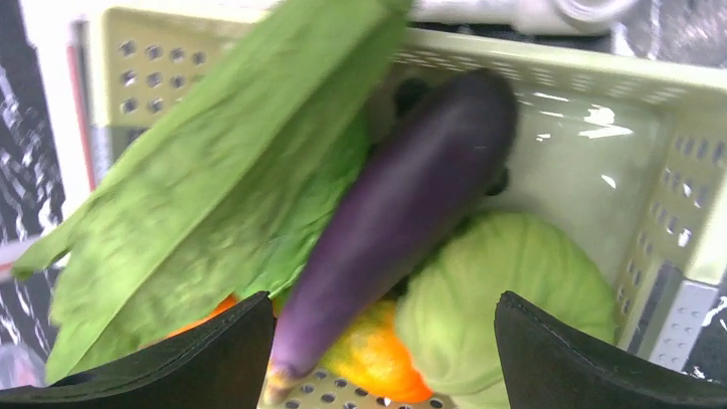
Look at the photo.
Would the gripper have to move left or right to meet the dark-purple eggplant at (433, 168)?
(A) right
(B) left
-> A
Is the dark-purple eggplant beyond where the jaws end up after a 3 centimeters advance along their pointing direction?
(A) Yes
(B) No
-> A
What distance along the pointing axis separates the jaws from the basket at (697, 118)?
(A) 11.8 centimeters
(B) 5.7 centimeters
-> B
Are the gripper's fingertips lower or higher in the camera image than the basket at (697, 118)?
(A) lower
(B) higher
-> A
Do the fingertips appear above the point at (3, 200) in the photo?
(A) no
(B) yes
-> A
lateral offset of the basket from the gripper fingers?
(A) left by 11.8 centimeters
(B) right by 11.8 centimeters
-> B
